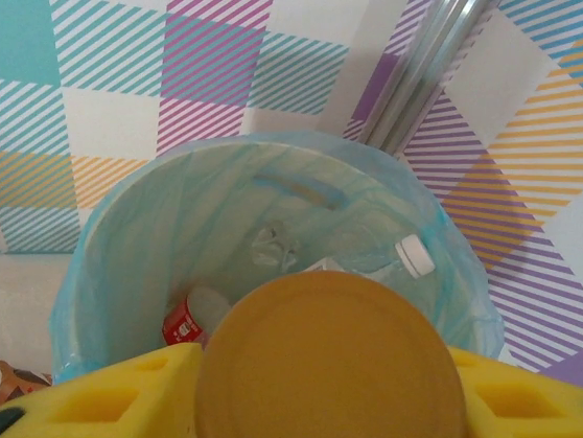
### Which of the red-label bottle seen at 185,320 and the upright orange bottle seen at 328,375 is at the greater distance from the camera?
red-label bottle

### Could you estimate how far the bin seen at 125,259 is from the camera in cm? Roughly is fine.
27

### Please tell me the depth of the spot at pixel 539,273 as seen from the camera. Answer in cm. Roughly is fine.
32

